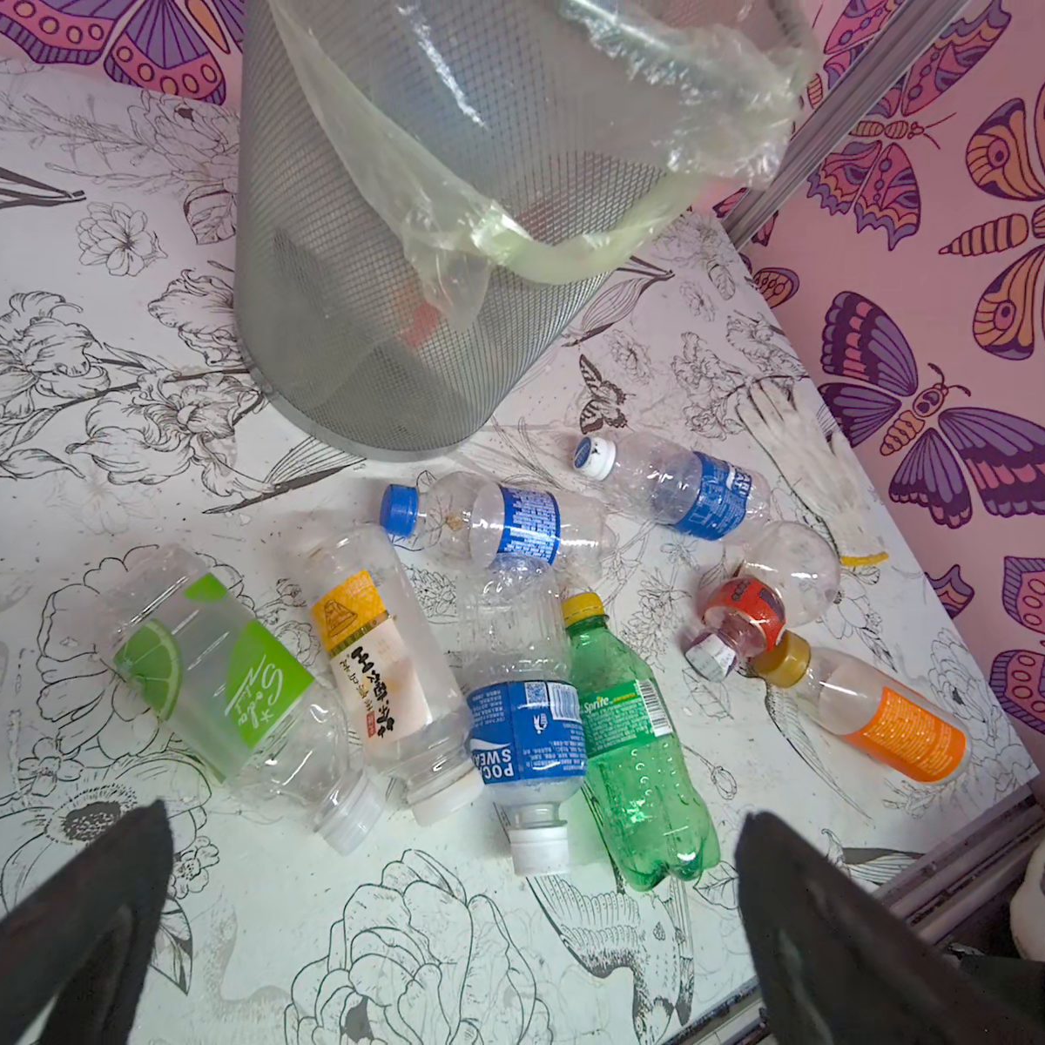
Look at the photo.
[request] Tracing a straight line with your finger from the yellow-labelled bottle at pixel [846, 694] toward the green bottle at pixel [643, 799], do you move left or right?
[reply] left
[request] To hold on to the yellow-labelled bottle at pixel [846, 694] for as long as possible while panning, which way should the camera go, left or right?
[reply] right
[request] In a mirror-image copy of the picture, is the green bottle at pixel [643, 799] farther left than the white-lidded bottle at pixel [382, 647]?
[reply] yes
